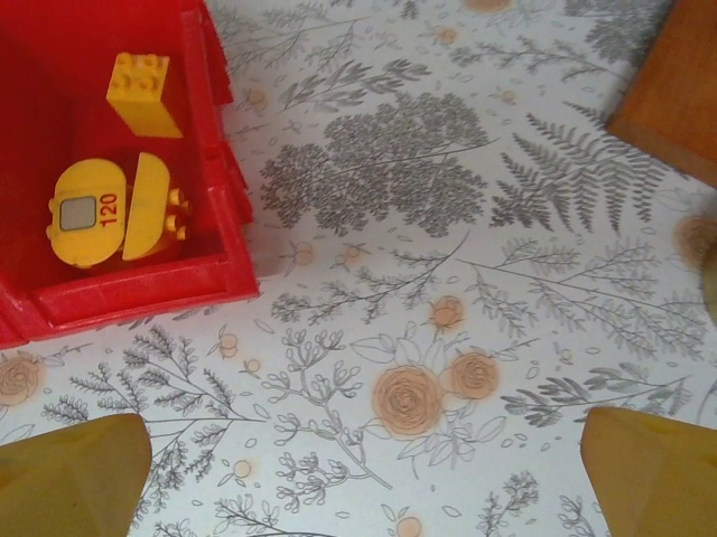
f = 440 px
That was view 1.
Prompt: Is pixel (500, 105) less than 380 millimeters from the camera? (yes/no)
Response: yes

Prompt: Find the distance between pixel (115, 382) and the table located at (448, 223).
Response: around 218 millimeters

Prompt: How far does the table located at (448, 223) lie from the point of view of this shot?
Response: around 278 millimeters

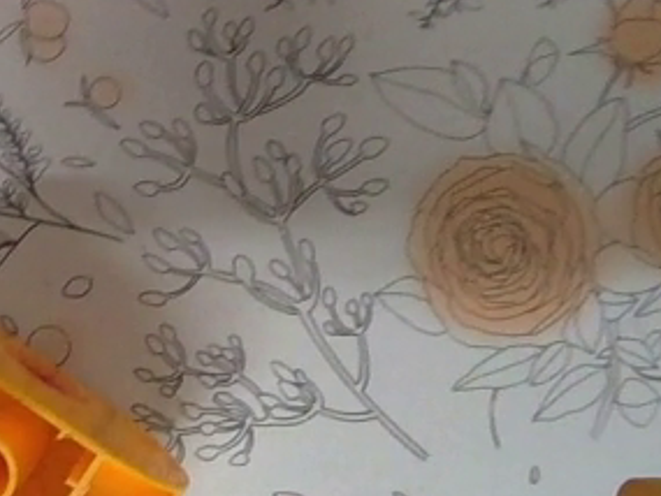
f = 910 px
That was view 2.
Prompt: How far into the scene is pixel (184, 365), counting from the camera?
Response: around 188 millimeters

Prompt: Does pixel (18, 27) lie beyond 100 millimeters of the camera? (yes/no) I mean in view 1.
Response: yes

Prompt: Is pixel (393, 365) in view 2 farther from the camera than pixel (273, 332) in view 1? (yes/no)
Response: no

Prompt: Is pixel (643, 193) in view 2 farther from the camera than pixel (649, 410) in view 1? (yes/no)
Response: no

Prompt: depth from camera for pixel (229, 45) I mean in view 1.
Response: around 312 millimeters

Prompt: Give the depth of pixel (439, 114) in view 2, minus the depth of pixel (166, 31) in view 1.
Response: -63 millimeters

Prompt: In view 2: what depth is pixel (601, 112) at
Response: around 202 millimeters

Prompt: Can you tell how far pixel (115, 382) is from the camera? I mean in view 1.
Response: around 245 millimeters

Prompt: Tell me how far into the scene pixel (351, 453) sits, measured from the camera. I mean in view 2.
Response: around 193 millimeters

